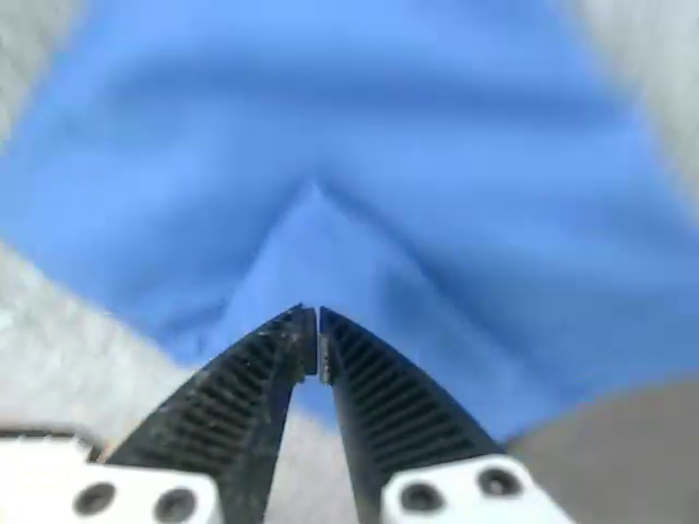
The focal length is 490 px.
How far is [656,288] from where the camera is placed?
0.161 m

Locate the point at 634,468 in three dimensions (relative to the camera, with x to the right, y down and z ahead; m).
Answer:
(0.115, 0.085, 0.197)

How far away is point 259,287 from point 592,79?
4.65 inches

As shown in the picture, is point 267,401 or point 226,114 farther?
point 226,114

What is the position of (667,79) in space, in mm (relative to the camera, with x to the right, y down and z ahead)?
(86, -47, 132)

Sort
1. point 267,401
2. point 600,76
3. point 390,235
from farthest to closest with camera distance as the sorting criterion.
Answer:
point 390,235 > point 600,76 > point 267,401

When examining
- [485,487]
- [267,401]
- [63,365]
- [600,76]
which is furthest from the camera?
[63,365]

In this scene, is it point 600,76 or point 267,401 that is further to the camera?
point 600,76

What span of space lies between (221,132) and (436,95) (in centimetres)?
6.4

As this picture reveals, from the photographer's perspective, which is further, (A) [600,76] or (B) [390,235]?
(B) [390,235]

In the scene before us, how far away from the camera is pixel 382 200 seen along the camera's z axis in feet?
0.514

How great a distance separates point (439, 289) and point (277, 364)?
0.251ft

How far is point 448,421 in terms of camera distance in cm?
9.3

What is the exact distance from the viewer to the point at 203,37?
13.7 centimetres

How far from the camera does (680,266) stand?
0.157m

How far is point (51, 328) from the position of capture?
20.2 cm

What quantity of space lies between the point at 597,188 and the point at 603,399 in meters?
0.081

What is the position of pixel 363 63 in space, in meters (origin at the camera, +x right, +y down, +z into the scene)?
(0.006, -0.053, 0.137)

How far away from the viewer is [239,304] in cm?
17.3

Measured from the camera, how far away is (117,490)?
7.4 centimetres

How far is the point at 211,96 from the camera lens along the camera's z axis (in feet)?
0.476

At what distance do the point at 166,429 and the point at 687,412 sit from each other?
0.185 metres

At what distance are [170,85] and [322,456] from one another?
0.168 meters
